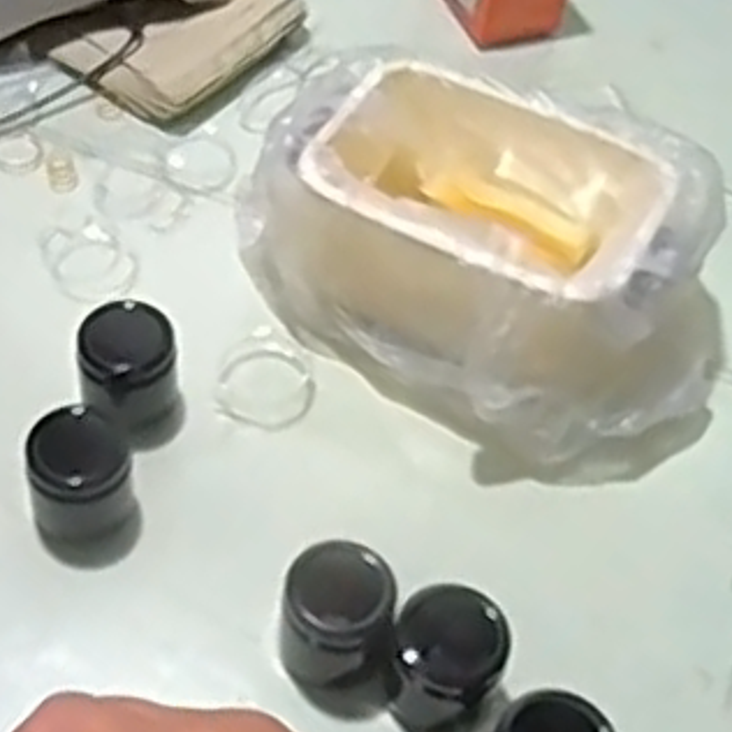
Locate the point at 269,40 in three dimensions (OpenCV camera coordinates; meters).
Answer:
(-0.085, -0.286, 1.157)

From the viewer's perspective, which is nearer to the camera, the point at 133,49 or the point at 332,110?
the point at 332,110

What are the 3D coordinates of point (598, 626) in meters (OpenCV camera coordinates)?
(0.149, 0.168, 0.876)

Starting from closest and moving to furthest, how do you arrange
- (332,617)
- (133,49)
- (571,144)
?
(332,617) → (571,144) → (133,49)

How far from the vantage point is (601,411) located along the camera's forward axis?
918 millimetres

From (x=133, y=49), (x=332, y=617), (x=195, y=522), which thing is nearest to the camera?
(x=332, y=617)

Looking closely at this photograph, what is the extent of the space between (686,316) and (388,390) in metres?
0.210

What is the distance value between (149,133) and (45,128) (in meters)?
0.092

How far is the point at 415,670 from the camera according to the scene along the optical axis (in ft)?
2.633

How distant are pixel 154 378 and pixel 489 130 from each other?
0.319 m

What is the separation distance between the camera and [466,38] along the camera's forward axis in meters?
1.225

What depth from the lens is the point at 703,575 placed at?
2.913ft

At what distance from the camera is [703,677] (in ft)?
2.793

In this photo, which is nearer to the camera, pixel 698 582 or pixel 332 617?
pixel 332 617

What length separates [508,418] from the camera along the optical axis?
0.877 m

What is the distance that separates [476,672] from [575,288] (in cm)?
25.2

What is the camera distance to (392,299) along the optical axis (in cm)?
91.7

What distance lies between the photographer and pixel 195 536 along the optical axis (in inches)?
34.37

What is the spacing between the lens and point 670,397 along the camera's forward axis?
932 mm

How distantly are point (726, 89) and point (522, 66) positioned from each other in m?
0.181

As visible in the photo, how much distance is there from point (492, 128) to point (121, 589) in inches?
17.30

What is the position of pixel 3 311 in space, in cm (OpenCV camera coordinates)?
(-27.0, -4.1, 96.4)

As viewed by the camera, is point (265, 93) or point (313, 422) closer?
point (313, 422)
